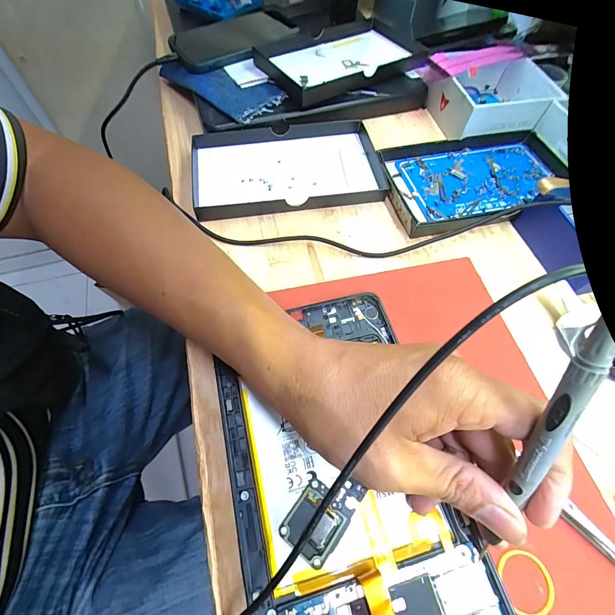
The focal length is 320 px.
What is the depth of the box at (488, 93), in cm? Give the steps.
Edges: (426, 109), (562, 91)
Real size: about 14.3 cm
Size in pixels = sqrt((562 - 426)^2 + (109 - 91)^2) = 137 px
Depth = focal length * real size / size in pixels = 320 * 14.3 / 137 = 33.4 cm
